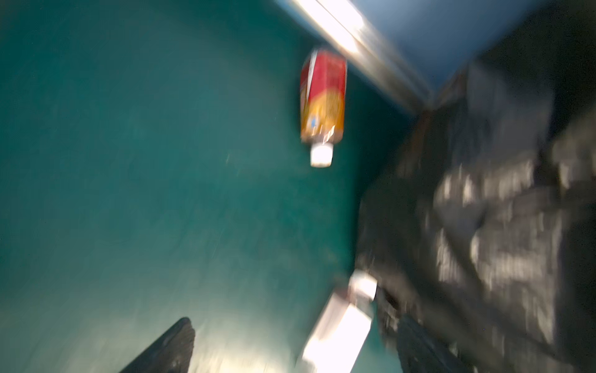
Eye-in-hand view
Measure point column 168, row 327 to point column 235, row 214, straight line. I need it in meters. ~0.140 m
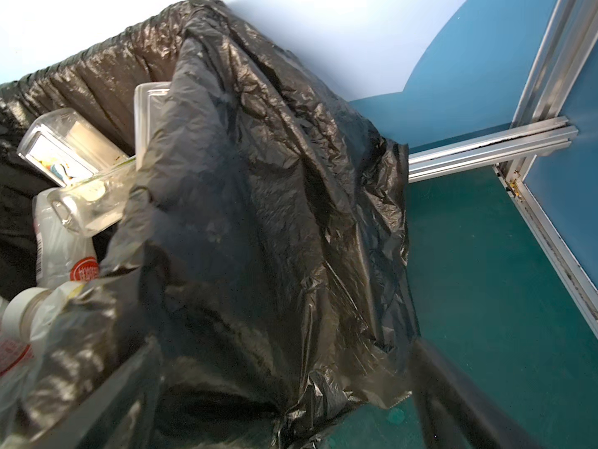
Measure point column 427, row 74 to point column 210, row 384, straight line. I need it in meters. ~0.399 m
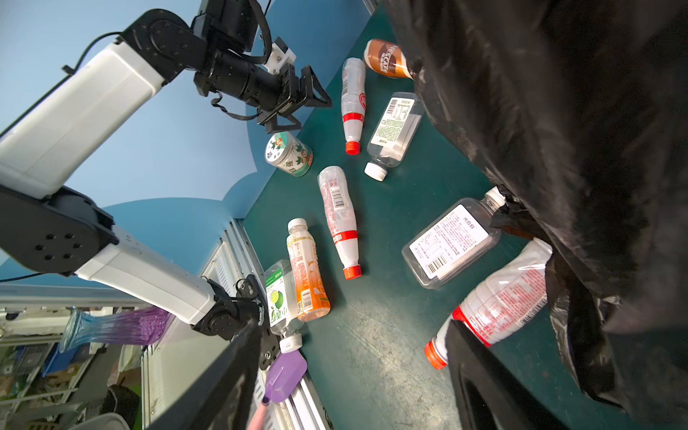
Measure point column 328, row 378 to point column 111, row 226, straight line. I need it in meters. ~0.388 m
